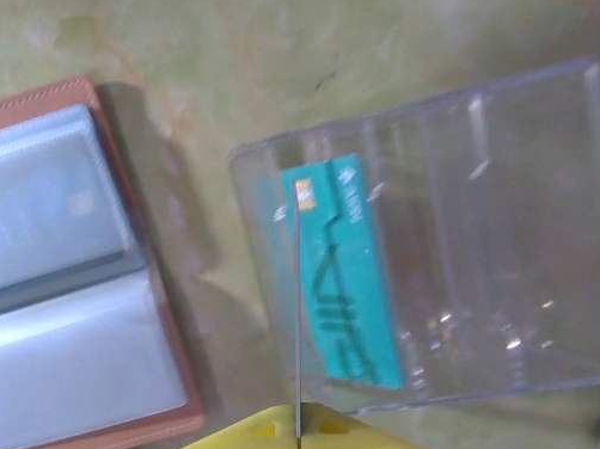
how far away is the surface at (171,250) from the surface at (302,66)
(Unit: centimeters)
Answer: about 9.7 centimetres
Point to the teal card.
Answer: (348,275)
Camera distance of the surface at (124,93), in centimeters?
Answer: about 19.6 centimetres
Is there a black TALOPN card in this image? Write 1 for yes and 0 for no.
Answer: 0
